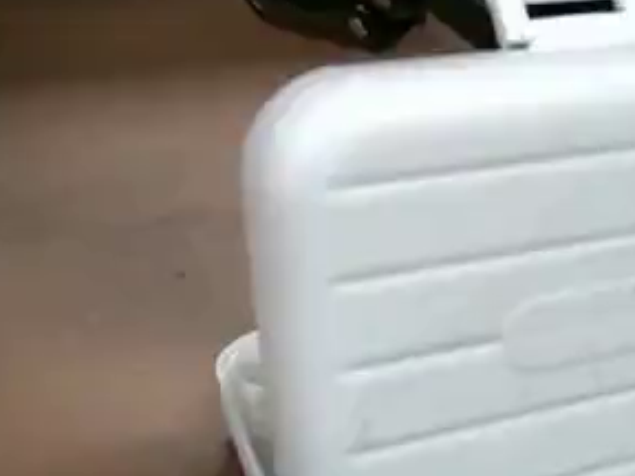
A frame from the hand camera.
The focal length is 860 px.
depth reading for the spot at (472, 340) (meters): 0.109
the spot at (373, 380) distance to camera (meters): 0.108
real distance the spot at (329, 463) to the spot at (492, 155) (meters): 0.044
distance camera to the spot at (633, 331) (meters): 0.115
